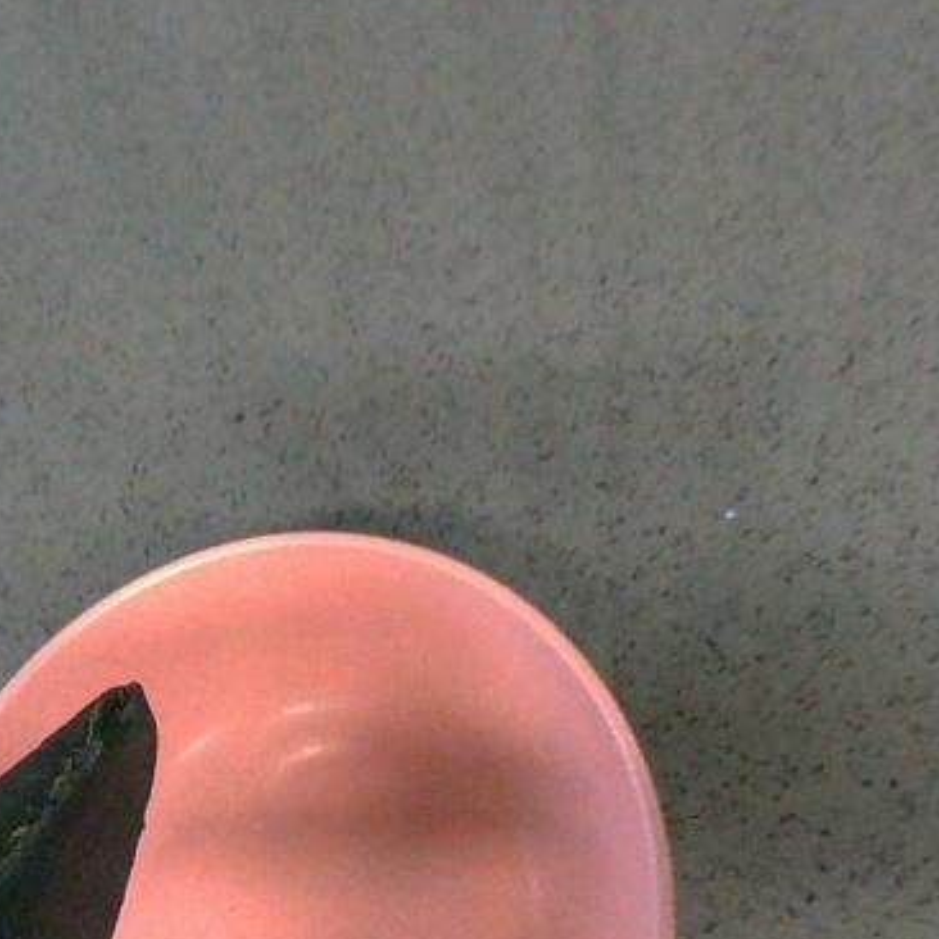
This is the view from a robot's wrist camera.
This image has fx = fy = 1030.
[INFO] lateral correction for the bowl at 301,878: Left.
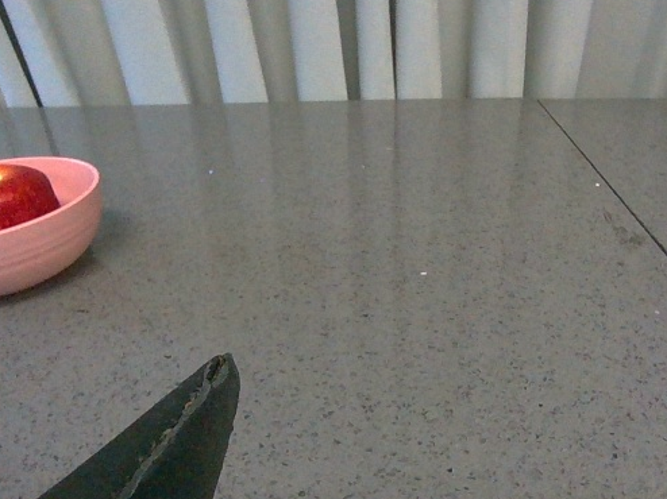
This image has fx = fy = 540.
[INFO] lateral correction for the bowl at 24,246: Left.
